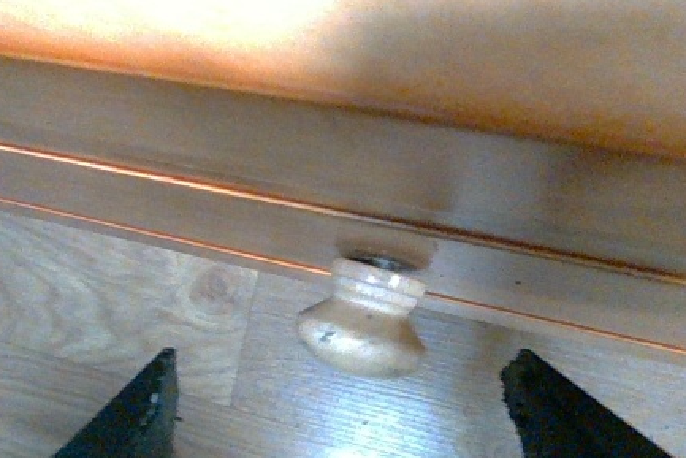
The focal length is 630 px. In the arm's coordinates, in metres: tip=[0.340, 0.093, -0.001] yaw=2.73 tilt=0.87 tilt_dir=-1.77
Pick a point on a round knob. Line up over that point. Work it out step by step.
Round knob: pixel (363, 319)
Where the gripper would land: (345, 372)
Offset right in the image ≈ 0.004 m
Offset up in the image ≈ 0.009 m
Image right, in the arm's axes = (cos(yaw), sin(yaw)) = (cos(2.73), sin(2.73)) = (-0.916, 0.400)
Image up, in the arm's axes = (-sin(yaw), cos(yaw)) = (-0.400, -0.916)
Move = offset right * image right + offset up * image up = 0.004 * (-0.916, 0.400) + 0.009 * (-0.400, -0.916) = (-0.007, -0.007) m
Target = tip + move = (0.340, 0.093) + (-0.007, -0.007) = (0.333, 0.086) m
Length of the move = sqrt((-0.007)^2 + (-0.007)^2) = 0.010 m
Lined up before moving (within 0.02 m)? 0.010 < 0.02, so yes
